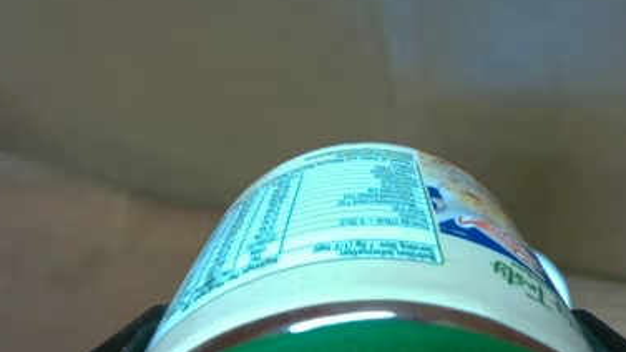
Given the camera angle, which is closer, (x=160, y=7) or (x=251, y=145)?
(x=160, y=7)

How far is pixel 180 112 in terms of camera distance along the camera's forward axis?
0.33 metres

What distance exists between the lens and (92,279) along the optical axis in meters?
0.39

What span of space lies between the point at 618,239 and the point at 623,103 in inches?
3.44

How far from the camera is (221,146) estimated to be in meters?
0.34

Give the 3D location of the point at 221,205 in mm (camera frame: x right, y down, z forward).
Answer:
(-63, 20, 397)

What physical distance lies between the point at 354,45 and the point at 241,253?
0.17m

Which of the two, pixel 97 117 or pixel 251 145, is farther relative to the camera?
pixel 97 117

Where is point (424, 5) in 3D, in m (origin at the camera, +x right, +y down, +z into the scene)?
(0.044, -0.067, 0.204)

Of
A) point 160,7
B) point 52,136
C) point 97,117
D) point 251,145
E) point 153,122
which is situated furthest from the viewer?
point 52,136

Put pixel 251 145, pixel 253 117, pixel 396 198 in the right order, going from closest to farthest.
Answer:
pixel 396 198, pixel 253 117, pixel 251 145

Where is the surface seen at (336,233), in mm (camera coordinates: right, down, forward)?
(3, 8, 77)

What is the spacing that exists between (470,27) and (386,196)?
5.60 inches

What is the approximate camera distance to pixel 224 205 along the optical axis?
1.297 feet

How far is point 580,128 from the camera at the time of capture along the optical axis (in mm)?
215

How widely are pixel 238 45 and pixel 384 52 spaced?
3.00 inches

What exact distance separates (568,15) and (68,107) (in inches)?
12.73

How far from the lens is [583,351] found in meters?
0.07

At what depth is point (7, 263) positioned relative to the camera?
0.43 metres

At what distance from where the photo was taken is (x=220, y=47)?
0.27 metres

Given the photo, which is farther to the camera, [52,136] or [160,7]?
[52,136]

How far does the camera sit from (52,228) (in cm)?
44.5
